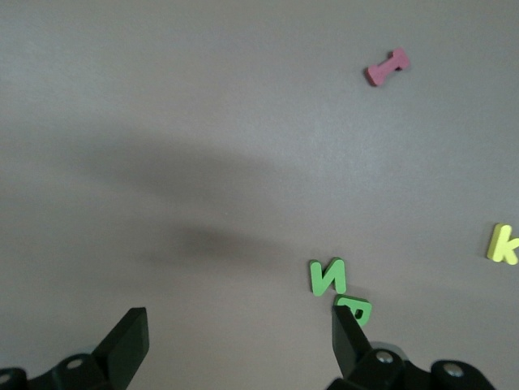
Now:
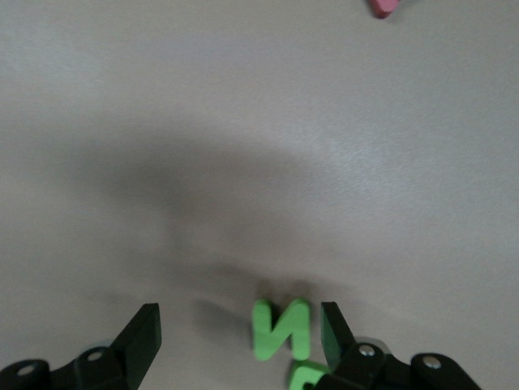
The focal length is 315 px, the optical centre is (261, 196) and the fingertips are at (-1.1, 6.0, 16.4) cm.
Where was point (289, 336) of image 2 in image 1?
[333, 280]
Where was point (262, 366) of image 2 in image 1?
[317, 299]
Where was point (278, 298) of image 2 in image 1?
[324, 258]
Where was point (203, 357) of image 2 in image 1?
[280, 297]
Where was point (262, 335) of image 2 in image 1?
[316, 280]
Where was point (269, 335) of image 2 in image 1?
[321, 280]
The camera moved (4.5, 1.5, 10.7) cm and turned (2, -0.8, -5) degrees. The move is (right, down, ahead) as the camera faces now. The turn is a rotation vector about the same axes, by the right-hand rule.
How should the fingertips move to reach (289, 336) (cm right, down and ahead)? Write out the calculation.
Match in image 1: (333, 280)
Lens distortion: small
Without the rotation = (333, 280) rotated by (-2, 0.8, 5) degrees = (330, 298)
Shift in x = 330 − 289 = 41 px
Pixels from centre = 330 − 261 = 69 px
Depth = (focal length × move right − pixels from centre × move ahead) ÷ shift = (315 × 4.5 − 69 × 10.7) ÷ 41 = (1417.5 − 738.3) ÷ 41 = 679.2 ÷ 41 = 16.6 cm
Right of the camera = (x − centre x) × depth ÷ focal length = (289 − 261) × 16.6 ÷ 315 = 1.5 cm
Down from the camera = (y − centre y) × depth ÷ focal length = (336 − 196) × 16.6 ÷ 315 = 7.4 cm
From the fingertips = (right, down, depth) − fingertips = (1.5, 7.4, 16.6) − (-1.1, 6.0, 16.4) = (2.6, 1.4, 0.2) cm
Between the fingers? maybe
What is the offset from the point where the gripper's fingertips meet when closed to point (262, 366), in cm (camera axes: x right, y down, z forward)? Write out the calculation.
Match in image 1: (317, 299)
Lens distortion: small
Without the rotation = (317, 299) rotated by (-2, 0.8, 5) degrees = (312, 316)
Shift in x = 312 − 262 = 50 px
Pixels from centre = 312 − 261 = 51 px
Depth = (focal length × move right − pixels from centre × move ahead) ÷ shift = (315 × 4.5 − 51 × 10.7) ÷ 50 = (1417.5 − 545.7) ÷ 50 = 871.8 ÷ 50 = 17.4 cm
Right of the camera ≈ 0.1 cm
Down from the camera ≈ 9.5 cm
From the fingertips = (right, down, depth) − fingertips = (0.1, 9.5, 17.4) − (-1.1, 6.0, 16.4) = (1.2, 3.5, 1.0) cm
Between the fingers? no
